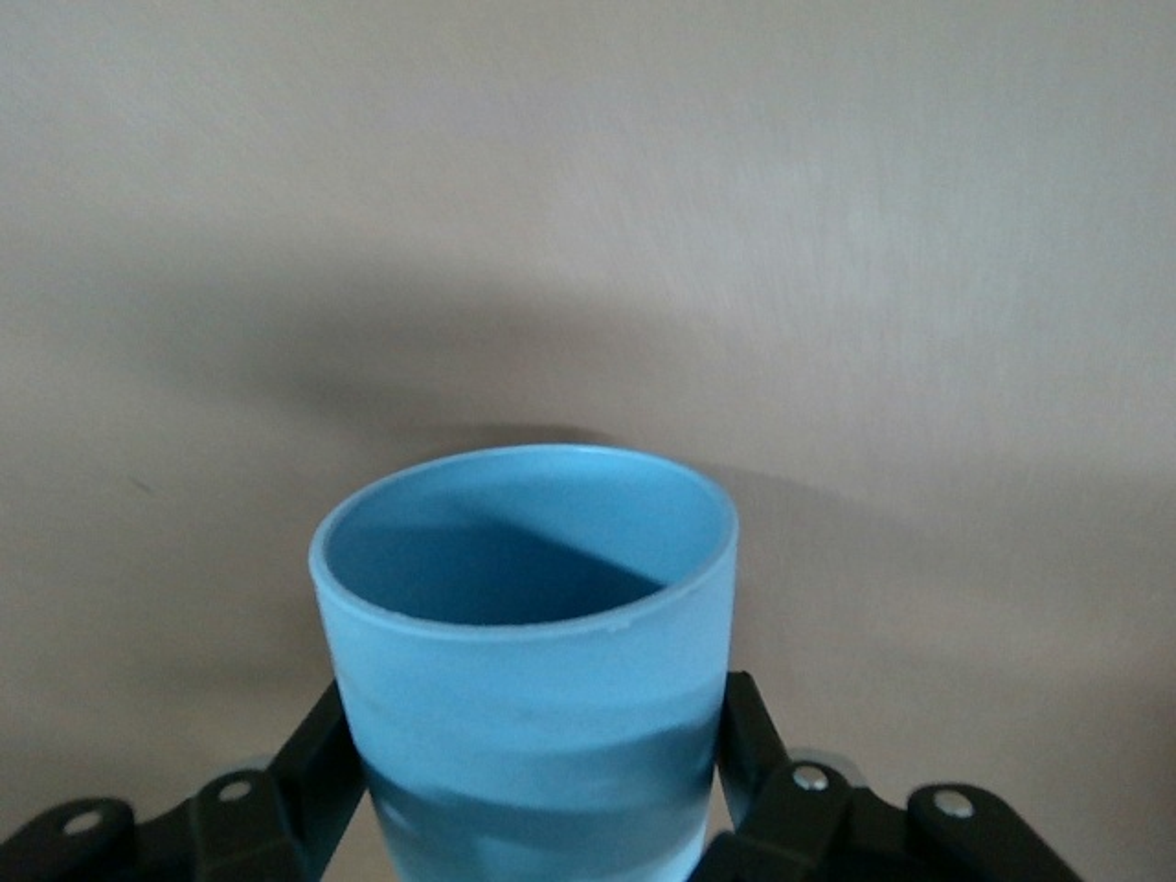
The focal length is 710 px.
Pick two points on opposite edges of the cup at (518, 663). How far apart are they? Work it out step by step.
True size: about 7.1 cm
Opposite edges: (333, 663), (726, 663)
Apparent size = 726 - 333 = 393 px
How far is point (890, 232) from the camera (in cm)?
16.7
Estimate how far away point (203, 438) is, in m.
0.18
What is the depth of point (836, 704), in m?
0.19
